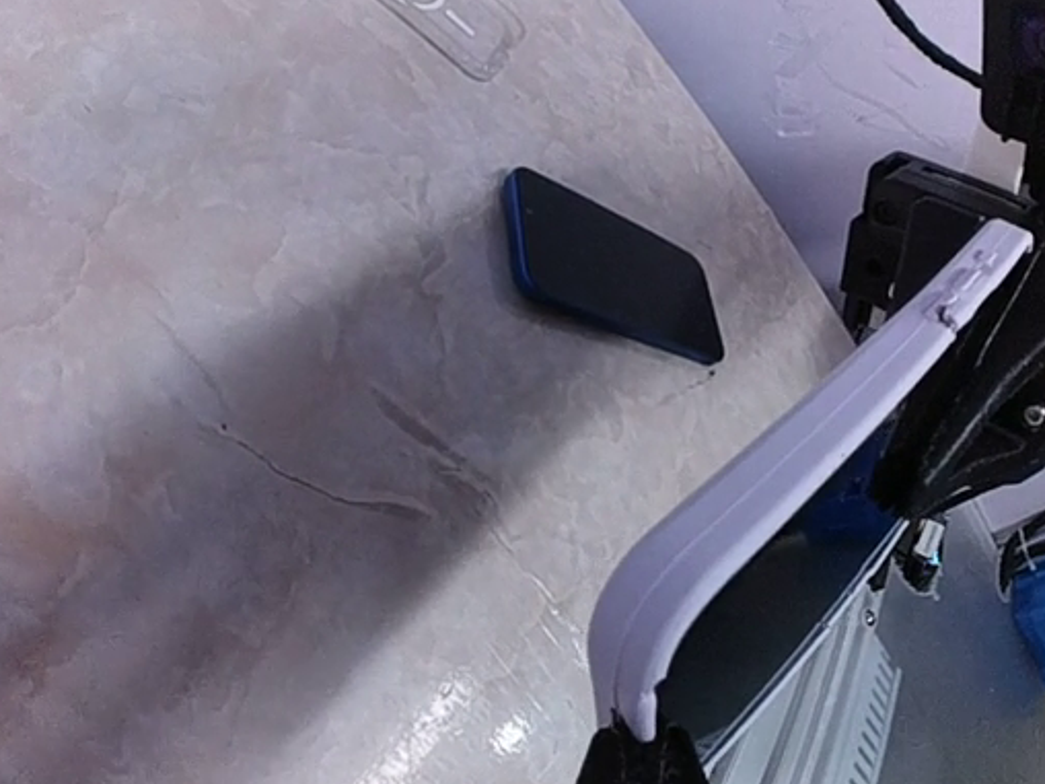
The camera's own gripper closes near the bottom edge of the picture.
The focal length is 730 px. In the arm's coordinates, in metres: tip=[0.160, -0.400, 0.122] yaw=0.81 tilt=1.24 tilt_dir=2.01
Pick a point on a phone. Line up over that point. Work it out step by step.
Phone: pixel (593, 266)
Where the gripper would land: (316, 779)
Offset right in the image ≈ 0.083 m
Offset up in the image ≈ 0.232 m
Image right, in the arm's axes = (cos(yaw), sin(yaw)) = (cos(0.81), sin(0.81)) = (0.689, 0.724)
Image up, in the arm's axes = (-sin(yaw), cos(yaw)) = (-0.724, 0.689)
Move = offset right × image right + offset up × image up = 0.083 × (0.689, 0.724) + 0.232 × (-0.724, 0.689) = (-0.111, 0.220) m
New position = tip + move = (0.160, -0.400) + (-0.111, 0.220) = (0.049, -0.180) m
Distance to move = √((-0.111)² + 0.220²) = 0.246 m
Lined up to begin with (within 0.02 m)? 0.246 ≥ 0.02, so no
